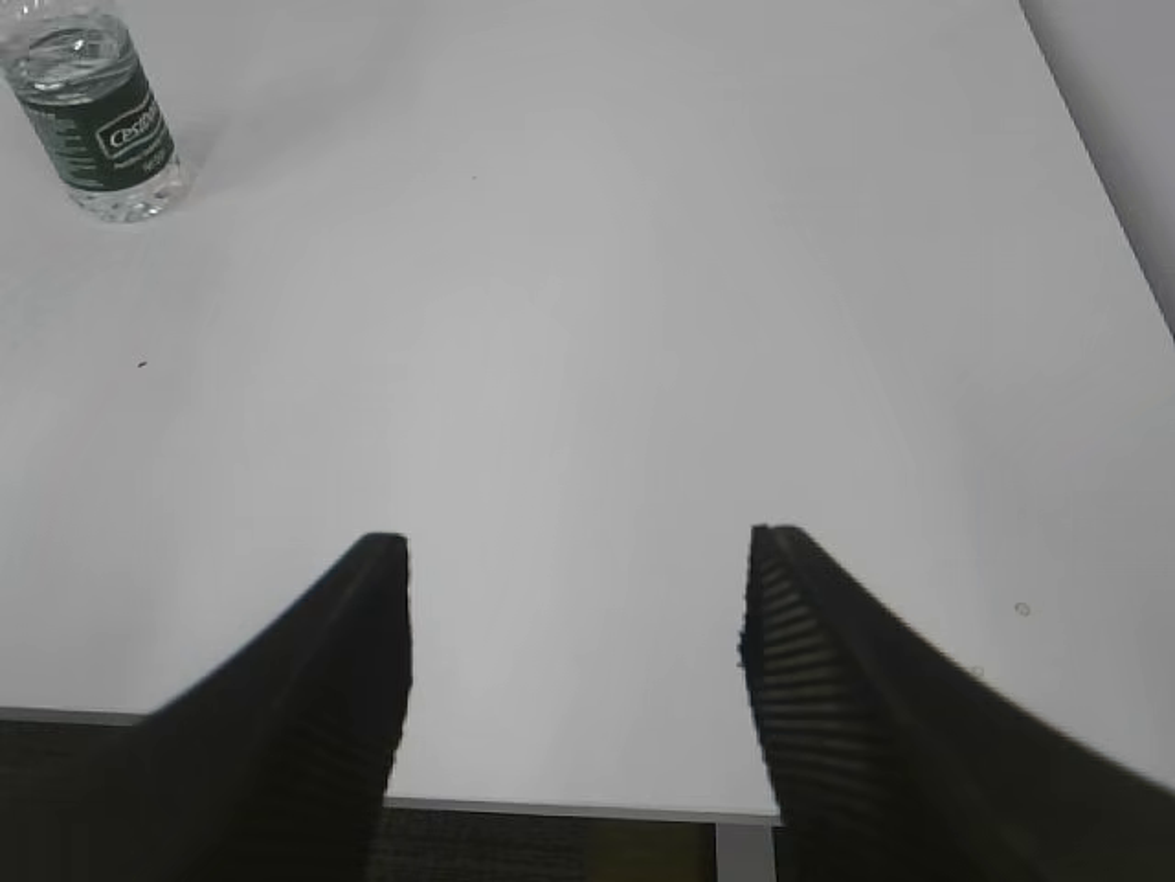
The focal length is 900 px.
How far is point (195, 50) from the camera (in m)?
0.62
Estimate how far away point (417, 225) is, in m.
0.53
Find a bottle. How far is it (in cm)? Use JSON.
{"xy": [101, 113], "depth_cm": 44.3}
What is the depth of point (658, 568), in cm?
39.4
